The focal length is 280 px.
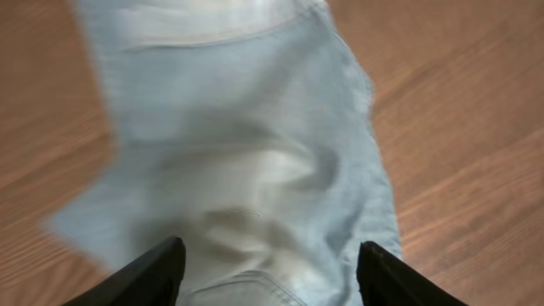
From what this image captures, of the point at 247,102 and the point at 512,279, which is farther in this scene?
the point at 512,279

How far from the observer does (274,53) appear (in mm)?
277

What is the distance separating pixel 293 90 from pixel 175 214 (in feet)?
0.563

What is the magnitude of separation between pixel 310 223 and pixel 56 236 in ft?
0.822

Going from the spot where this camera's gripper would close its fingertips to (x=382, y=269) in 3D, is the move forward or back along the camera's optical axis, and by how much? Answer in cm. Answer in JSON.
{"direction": "back", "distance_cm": 2.1}

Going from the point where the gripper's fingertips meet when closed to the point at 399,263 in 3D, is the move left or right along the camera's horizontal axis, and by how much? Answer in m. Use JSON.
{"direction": "right", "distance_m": 0.035}

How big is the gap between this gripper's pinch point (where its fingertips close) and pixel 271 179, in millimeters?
186

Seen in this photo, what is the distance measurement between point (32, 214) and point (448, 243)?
1.401 ft

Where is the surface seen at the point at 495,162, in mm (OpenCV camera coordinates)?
(245, 10, 301)

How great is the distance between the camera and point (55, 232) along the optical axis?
0.265 meters

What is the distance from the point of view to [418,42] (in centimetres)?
28.9

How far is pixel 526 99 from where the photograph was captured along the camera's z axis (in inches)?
11.85

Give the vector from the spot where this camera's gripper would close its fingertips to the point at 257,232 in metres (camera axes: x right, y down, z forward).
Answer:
(-0.014, 0.047, 0.187)

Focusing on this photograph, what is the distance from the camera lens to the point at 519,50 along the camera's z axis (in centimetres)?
29.8

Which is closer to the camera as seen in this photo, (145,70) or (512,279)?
(145,70)

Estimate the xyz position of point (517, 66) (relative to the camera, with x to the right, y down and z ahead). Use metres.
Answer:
(0.267, -0.095, 0.299)

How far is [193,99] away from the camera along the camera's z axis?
272 millimetres

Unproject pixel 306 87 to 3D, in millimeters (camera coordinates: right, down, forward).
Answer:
(34, -68, 281)

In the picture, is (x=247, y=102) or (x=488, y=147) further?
(x=488, y=147)

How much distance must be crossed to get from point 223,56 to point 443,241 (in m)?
0.305

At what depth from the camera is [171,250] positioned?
3.31 inches

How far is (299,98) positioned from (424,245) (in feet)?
0.683

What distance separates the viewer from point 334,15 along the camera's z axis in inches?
11.04

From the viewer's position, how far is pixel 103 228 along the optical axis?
0.882 feet

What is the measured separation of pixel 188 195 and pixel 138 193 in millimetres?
49
